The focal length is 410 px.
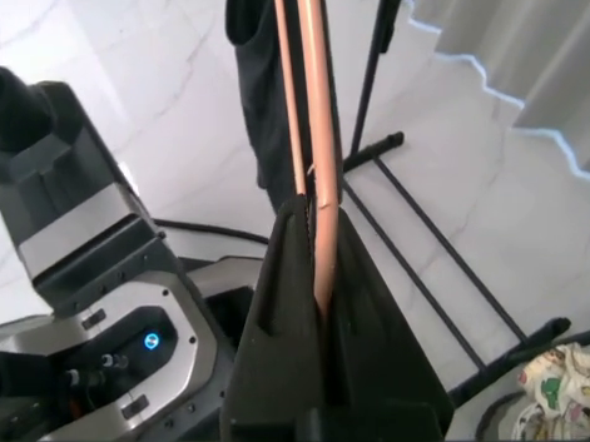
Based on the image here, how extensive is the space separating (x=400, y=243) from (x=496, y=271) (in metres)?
0.280

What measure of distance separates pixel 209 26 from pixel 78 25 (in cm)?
55.9

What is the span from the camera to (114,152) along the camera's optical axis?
4.414 ft

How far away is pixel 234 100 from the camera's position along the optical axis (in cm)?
142.4

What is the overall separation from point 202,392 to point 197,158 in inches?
40.31

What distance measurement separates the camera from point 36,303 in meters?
1.086

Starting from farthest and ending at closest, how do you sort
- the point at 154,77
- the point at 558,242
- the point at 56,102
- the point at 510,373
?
the point at 154,77 > the point at 558,242 > the point at 510,373 > the point at 56,102

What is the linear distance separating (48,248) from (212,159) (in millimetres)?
908

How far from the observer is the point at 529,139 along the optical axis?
4.524ft

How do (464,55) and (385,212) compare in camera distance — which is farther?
(464,55)

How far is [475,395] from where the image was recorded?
3.346ft

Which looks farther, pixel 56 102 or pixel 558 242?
pixel 558 242

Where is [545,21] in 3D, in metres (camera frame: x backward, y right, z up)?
(-1.206, 0.729, 0.581)

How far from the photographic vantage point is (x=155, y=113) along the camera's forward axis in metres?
1.412

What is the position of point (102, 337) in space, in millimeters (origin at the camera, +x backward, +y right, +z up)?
(-419, -206, -124)

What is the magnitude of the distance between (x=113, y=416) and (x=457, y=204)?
115.0cm

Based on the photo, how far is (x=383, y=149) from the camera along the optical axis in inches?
53.21

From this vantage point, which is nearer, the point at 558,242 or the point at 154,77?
the point at 558,242

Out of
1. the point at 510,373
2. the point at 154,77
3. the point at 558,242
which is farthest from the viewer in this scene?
the point at 154,77

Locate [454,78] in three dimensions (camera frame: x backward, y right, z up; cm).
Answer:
(-149.6, 57.5, 51.9)

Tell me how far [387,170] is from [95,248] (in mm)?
1030

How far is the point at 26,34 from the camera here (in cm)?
161.1

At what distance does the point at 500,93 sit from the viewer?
145.4 centimetres
